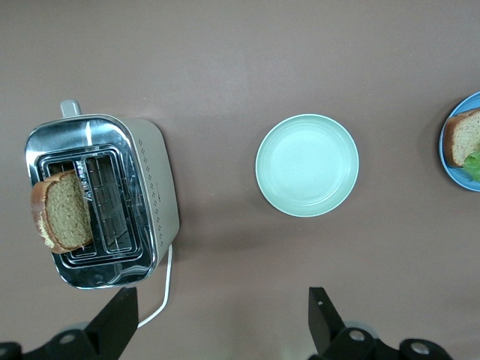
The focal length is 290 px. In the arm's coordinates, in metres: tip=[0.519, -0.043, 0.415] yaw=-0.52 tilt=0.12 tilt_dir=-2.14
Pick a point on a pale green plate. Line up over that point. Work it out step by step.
Pale green plate: at (307, 157)
Going straight down, the gripper lands at: (238, 171)
Offset right in the image ≈ 0.137 m
Offset up in the image ≈ 0.027 m
Image right, in the arm's axes = (cos(yaw), sin(yaw)) = (cos(-0.52), sin(-0.52)) = (0.868, -0.497)
Image up, in the arm's axes = (-sin(yaw), cos(yaw)) = (0.497, 0.868)
Move = offset right × image right + offset up × image up = 0.137 × (0.868, -0.497) + 0.027 × (0.497, 0.868) = (0.132, -0.045) m
New position = tip + move = (0.519, -0.043) + (0.132, -0.045) = (0.651, -0.088) m
Distance to move = √(0.132² + (-0.045)²) = 0.139 m
Lined up before moving (within 0.02 m)? 0.139 ≥ 0.02, so no
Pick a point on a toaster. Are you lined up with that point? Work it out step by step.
Toaster: at (117, 155)
Going straight down, the gripper lands at: (238, 171)
Offset right in the image ≈ -0.160 m
Offset up in the image ≈ 0.054 m
Image right, in the arm's axes = (cos(yaw), sin(yaw)) = (cos(-0.52), sin(-0.52)) = (0.868, -0.497)
Image up, in the arm's axes = (-sin(yaw), cos(yaw)) = (0.497, 0.868)
Move = offset right × image right + offset up × image up = -0.160 × (0.868, -0.497) + 0.054 × (0.497, 0.868) = (-0.112, 0.126) m
New position = tip + move = (0.519, -0.043) + (-0.112, 0.126) = (0.407, 0.083) m
Distance to move = √((-0.112)² + 0.126²) = 0.169 m
Lined up (within 0.02 m)? 0.169 ≥ 0.02, so no
